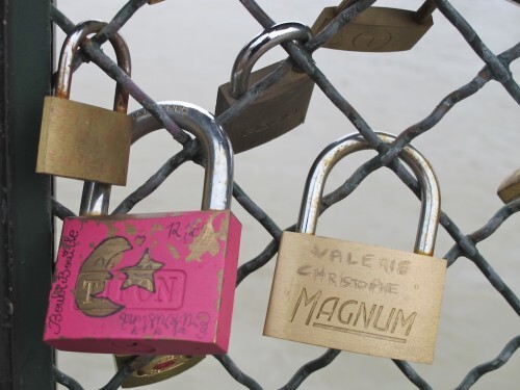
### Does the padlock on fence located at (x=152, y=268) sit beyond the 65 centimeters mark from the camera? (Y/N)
N

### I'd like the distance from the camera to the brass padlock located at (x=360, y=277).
40.5 centimeters

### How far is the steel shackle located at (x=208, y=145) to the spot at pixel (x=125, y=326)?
6.1 centimeters

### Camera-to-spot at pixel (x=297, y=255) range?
40.2 centimeters

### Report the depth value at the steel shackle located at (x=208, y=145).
39.0 centimeters

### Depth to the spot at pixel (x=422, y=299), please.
40.9 centimeters

